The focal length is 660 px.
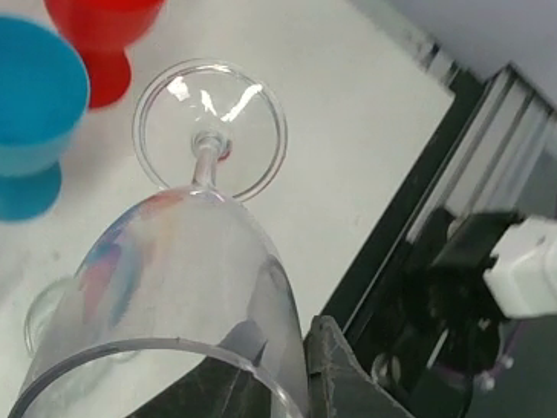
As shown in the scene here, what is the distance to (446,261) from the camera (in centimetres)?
51.5

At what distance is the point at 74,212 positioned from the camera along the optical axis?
54.3 centimetres

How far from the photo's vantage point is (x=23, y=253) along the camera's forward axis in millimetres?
521

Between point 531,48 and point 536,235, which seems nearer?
point 536,235

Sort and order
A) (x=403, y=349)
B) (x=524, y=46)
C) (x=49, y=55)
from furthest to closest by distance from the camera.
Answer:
(x=524, y=46)
(x=403, y=349)
(x=49, y=55)

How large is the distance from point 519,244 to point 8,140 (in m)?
0.35

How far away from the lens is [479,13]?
2.364 ft

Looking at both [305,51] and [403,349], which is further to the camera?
[305,51]

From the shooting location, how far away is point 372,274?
62.6 centimetres

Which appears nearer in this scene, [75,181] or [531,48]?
[75,181]

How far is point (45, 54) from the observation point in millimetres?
408

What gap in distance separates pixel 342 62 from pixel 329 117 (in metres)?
0.06

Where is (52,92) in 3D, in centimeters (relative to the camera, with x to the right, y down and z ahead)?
(-13.6, -7.0, 41.2)

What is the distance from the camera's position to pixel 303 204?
2.031ft

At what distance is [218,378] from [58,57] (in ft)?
1.15

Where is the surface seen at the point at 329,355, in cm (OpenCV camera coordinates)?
(0.9, 2.5, 11.1)

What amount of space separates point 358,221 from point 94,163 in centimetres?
24.7

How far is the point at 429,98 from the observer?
70.7cm

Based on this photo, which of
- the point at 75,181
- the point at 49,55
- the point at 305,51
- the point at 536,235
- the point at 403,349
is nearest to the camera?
the point at 49,55

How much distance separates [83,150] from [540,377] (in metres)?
0.50

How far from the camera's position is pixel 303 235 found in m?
0.61

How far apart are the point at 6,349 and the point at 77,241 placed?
98mm

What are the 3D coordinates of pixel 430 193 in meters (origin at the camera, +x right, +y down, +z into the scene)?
(0.158, -0.015, 0.678)
